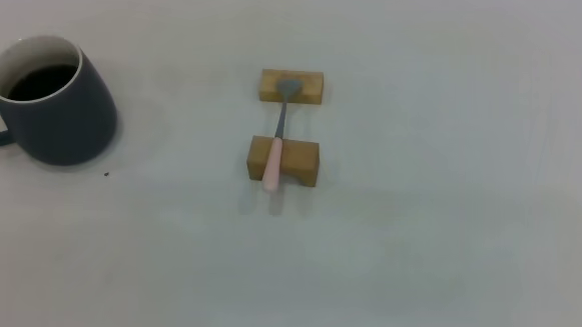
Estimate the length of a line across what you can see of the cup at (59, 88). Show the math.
True span ≈ 11.1 cm
Edges: (59, 37), (59, 165)
Apparent span = 165 − 37 = 128 px
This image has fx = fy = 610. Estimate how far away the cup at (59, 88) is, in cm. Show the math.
Depth = focal length × true span ÷ apparent span = 610 × 11.1 ÷ 128 = 52.9 cm
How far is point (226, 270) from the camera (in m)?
0.509
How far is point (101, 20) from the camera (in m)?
0.646
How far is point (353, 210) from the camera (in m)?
0.537
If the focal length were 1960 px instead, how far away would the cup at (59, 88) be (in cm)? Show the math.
Depth = focal length × true span ÷ apparent span = 1960 × 11.1 ÷ 128 = 170.0 cm
